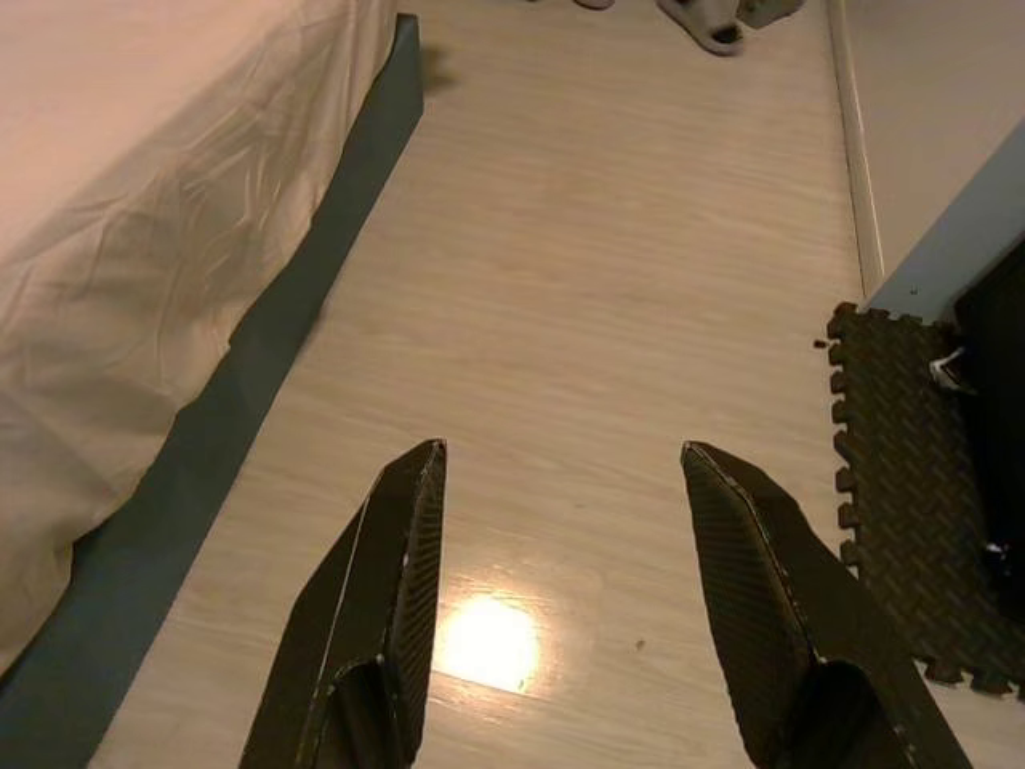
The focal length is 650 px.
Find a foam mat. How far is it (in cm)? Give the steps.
Location: (907, 483)
Edge pixels: (863, 313), (962, 670)
Size in the image = √((962 - 863)² + (670 - 313)²) = 370 px
True size ≈ 51.3 cm
Distance = focal length · true size / size in the image = 650 · 51.3 / 370 = 90.1 cm
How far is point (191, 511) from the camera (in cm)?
78.2
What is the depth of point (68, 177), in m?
0.56
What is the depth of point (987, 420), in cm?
84.6
